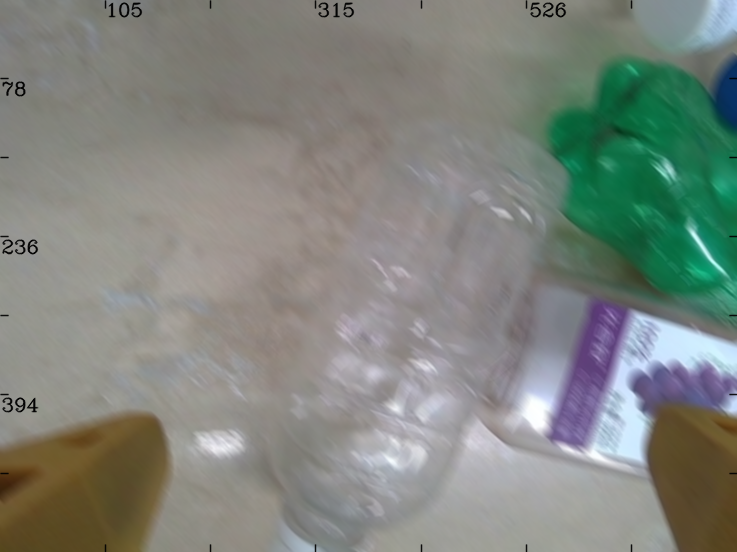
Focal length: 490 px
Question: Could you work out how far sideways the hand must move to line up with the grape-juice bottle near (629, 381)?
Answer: Estimate: 8 cm to the right.

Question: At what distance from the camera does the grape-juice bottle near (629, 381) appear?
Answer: 17 cm from the camera.

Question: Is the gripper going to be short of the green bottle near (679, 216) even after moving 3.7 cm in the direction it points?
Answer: yes

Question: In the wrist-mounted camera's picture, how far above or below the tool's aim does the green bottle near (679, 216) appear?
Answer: Offset is 1 cm up.

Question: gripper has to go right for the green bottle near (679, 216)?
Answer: yes

